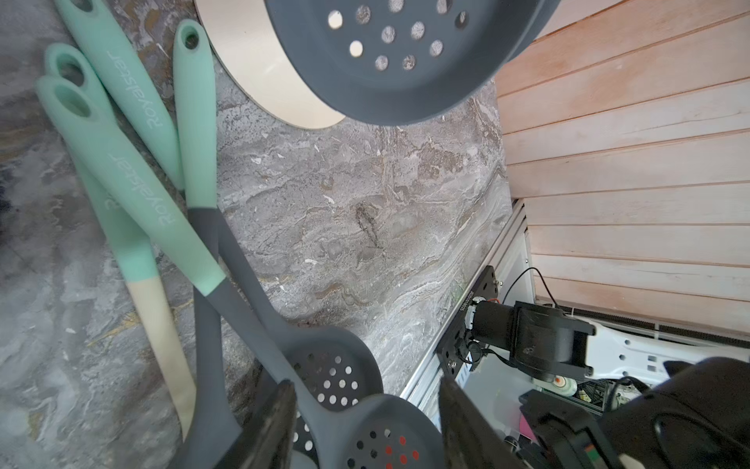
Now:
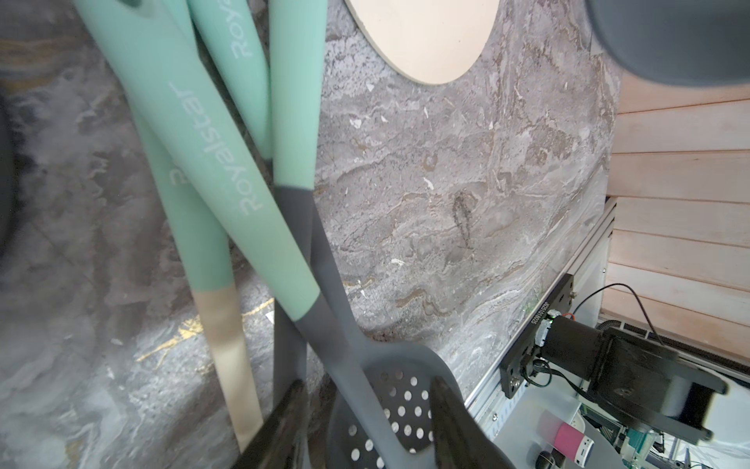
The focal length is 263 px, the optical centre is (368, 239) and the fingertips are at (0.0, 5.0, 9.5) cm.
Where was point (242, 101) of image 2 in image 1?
[159, 154]
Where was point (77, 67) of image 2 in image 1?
[41, 143]
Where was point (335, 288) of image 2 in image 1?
[250, 282]
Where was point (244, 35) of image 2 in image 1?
[156, 114]
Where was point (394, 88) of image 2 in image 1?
[286, 134]
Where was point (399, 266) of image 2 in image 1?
[313, 265]
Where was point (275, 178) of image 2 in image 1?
[187, 202]
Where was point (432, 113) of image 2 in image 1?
[322, 148]
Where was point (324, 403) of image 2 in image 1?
[258, 383]
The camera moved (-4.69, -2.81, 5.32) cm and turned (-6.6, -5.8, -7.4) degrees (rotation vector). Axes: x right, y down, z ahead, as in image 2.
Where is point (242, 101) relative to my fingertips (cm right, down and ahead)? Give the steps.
Same point in image 1: (159, 154)
Lens distortion: small
Without the rotation = (159, 154) rotated by (6.6, 5.8, 7.4) degrees = (204, 102)
Disparity in x = 204 - 242 = -38 px
Pixels from centre = 204 - 368 = -164 px
Depth = (focal length * move right - pixels from centre * move ahead) / disparity = (263 * (-4.69) - (-164) * 5.32) / (-38) = (-1233.47 - (-872.48)) / (-38) = -360.99 / (-38) = 9.5 cm
Right of the camera ~ -4.5 cm
Down from the camera ~ -4.7 cm
Offset = (right, down, depth) - fingertips = (-4.5, -4.7, 9.5) - (0.0, 5.0, 9.5) = (-4.5, -9.7, 0.0) cm
Between the fingers? no
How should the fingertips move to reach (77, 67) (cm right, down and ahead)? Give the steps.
Same point in image 1: (41, 143)
Lens distortion: small
Without the rotation = (41, 143) rotated by (6.6, 5.8, 7.4) degrees = (102, 82)
Disparity in x = 102 - 77 = 25 px
Pixels from centre = 102 - 368 = -266 px
Depth = (focal length * move right - pixels from centre * move ahead) / disparity = (263 * (-4.69) - (-266) * 5.32) / 25 = (-1233.47 - (-1415.12)) / 25 = 181.65 / 25 = 7.3 cm
Right of the camera ~ -8.1 cm
Down from the camera ~ -4.5 cm
Offset = (right, down, depth) - fingertips = (-8.1, -4.5, 7.3) - (0.0, 5.0, 9.5) = (-8.1, -9.5, -2.2) cm
Between the fingers? no
